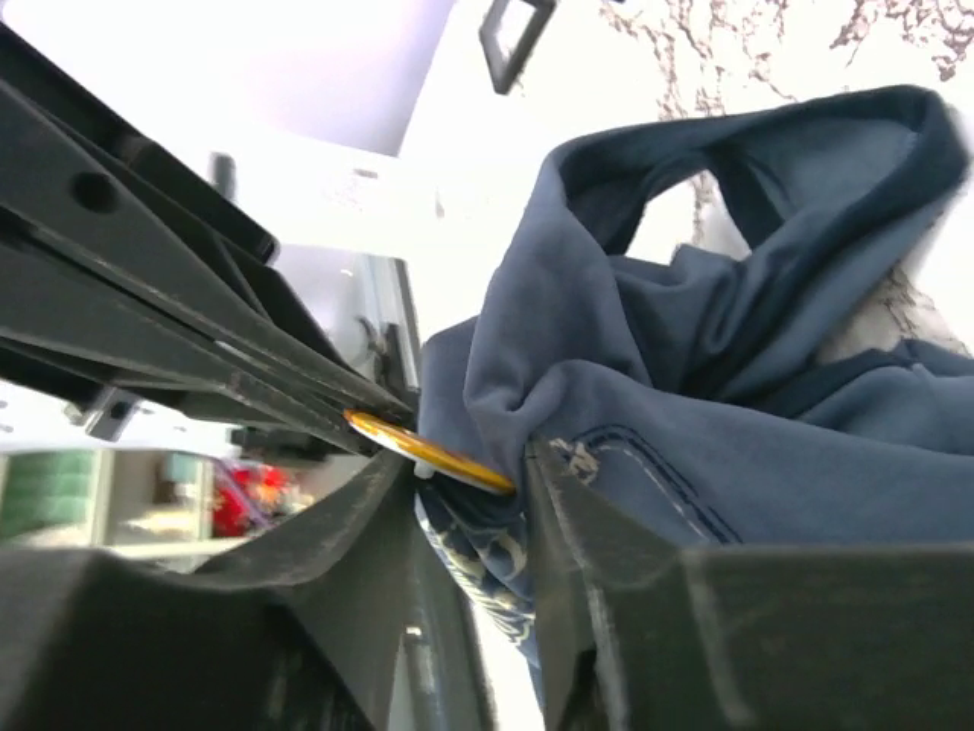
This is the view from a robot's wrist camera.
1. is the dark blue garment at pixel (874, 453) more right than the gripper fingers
yes
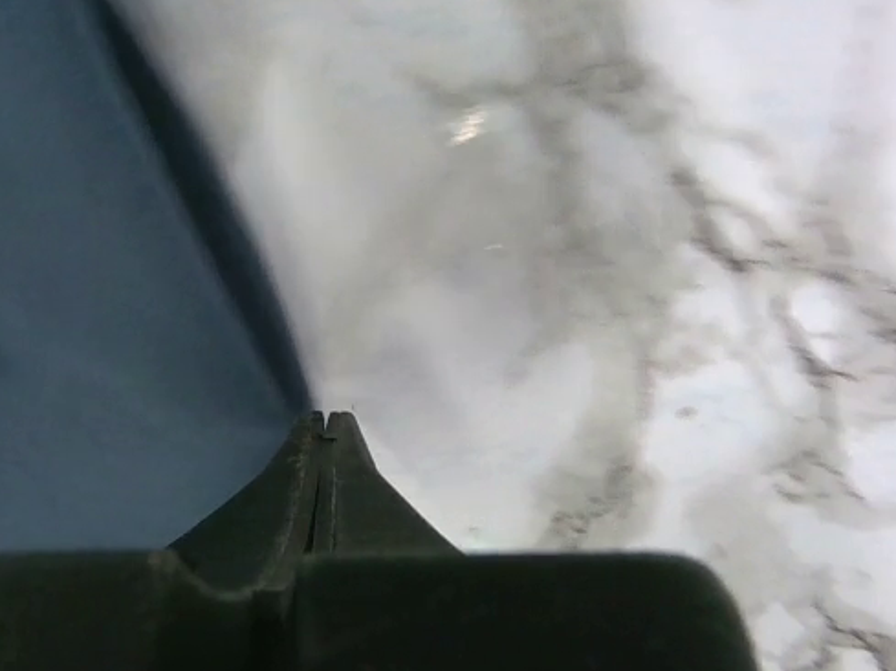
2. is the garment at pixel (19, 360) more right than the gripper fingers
no
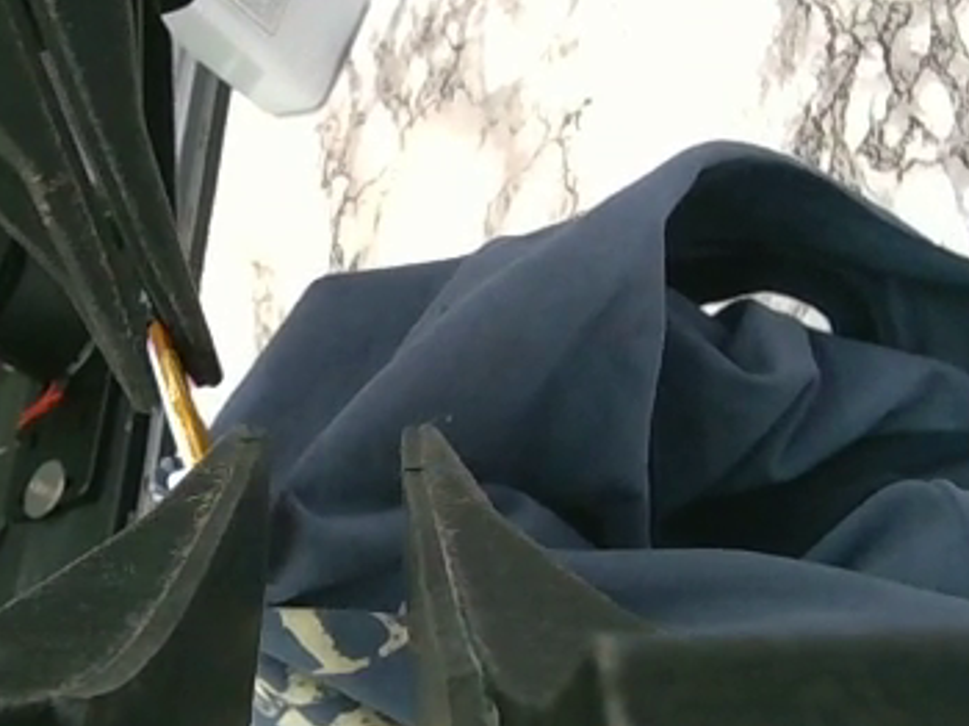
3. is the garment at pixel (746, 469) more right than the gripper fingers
yes
